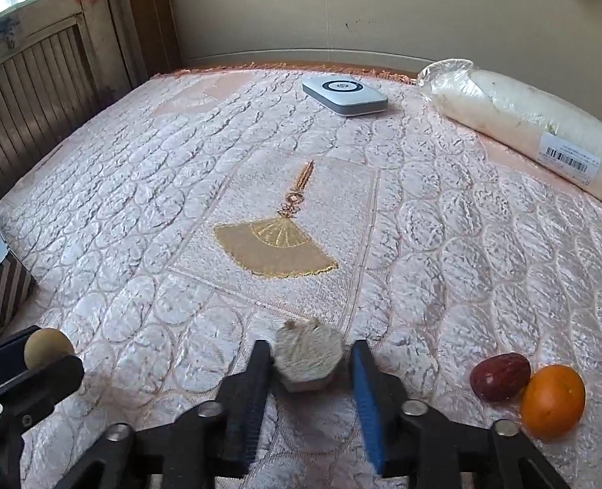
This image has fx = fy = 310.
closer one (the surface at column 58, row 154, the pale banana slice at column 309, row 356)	The pale banana slice at column 309, row 356.
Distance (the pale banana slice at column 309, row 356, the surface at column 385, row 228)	0.096 m.
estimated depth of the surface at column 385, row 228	0.174 m.
